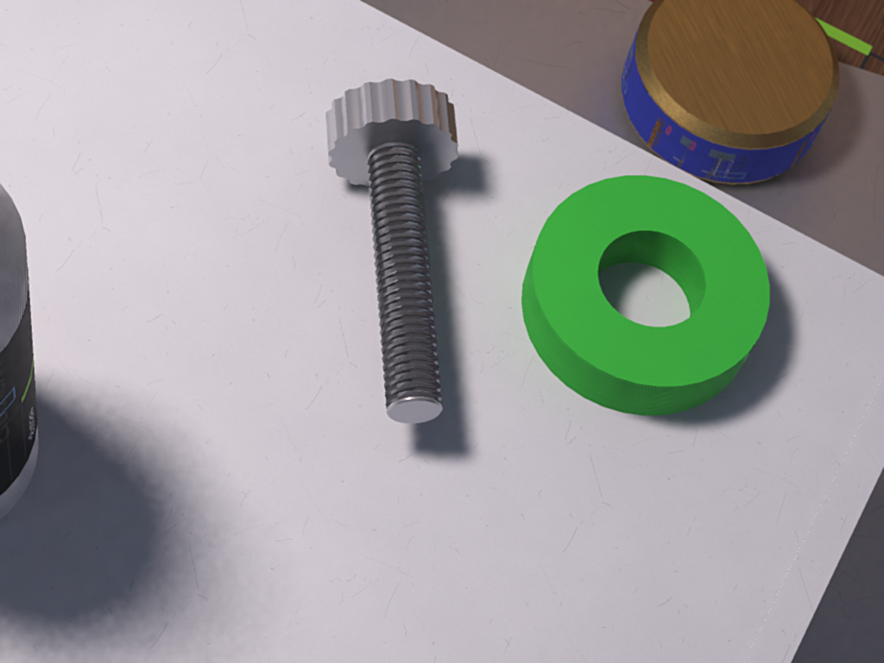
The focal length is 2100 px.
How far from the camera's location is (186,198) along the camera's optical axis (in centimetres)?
62.0

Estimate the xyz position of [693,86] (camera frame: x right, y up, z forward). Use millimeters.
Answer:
(100, 98, 840)

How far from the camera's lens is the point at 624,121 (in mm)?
870

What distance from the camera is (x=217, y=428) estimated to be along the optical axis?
0.587m

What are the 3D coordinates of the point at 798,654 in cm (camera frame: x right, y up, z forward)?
(13.0, -11.8, 76.9)

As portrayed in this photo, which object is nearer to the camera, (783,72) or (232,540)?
(232,540)

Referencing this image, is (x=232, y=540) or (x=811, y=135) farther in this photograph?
(x=811, y=135)

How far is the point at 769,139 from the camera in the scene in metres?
0.835

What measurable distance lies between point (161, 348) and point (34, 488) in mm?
55

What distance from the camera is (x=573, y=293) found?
60.2 centimetres

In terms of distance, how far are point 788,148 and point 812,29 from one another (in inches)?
2.17

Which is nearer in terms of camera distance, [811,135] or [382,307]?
[382,307]

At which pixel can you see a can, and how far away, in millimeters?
[729,85], 842 millimeters

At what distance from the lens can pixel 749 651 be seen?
578 millimetres

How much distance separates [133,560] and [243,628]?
3.5 centimetres

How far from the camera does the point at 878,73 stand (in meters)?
0.901

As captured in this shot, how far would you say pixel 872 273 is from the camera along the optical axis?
642 mm

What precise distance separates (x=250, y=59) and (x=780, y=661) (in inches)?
9.50
